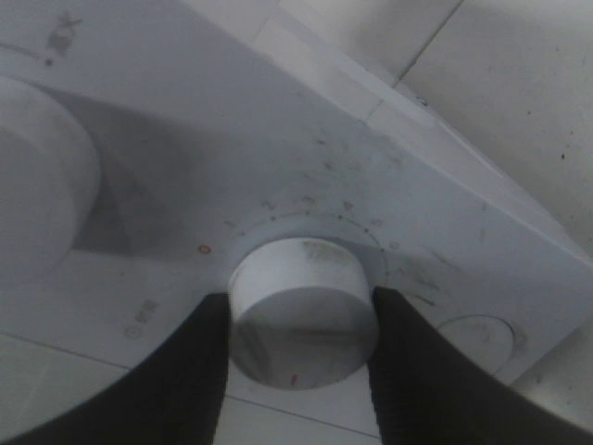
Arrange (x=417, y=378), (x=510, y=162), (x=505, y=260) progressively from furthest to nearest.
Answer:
(x=510, y=162) > (x=505, y=260) > (x=417, y=378)

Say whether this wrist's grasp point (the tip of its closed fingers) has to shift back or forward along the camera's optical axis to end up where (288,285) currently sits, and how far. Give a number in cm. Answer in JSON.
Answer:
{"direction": "back", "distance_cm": 2.0}

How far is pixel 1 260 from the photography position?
8.9 centimetres

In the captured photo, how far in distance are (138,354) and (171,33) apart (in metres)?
0.087

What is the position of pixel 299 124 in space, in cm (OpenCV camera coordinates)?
(0.1, -1.7, 10.1)

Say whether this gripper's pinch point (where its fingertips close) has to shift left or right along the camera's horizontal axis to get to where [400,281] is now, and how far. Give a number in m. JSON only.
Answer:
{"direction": "right", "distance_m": 0.029}

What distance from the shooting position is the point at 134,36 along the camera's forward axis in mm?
87

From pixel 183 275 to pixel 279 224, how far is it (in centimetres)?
2.8

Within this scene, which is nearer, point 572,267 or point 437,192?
point 437,192

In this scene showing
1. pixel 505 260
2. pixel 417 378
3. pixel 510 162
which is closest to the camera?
pixel 417 378

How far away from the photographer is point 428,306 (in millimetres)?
135

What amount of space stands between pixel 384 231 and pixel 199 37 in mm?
64

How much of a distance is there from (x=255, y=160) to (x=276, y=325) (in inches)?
1.48

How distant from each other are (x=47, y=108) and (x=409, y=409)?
8.8cm

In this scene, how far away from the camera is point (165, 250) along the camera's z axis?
0.112 metres

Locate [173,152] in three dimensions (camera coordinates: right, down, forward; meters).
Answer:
(-0.026, -0.011, 0.100)

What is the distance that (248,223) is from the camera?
0.112 meters

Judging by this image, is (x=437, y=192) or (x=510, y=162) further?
(x=510, y=162)

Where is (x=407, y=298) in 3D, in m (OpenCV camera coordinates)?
(0.031, 0.027, 0.131)

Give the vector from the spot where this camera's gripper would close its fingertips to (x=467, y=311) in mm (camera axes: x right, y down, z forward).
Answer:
(51, 0, 18)

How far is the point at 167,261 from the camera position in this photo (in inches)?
4.49

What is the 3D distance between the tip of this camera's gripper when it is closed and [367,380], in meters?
0.044

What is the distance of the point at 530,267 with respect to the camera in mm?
133

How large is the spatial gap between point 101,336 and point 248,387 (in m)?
0.047

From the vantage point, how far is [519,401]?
0.071 m

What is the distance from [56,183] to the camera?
0.082 meters

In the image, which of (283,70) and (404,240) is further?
(404,240)
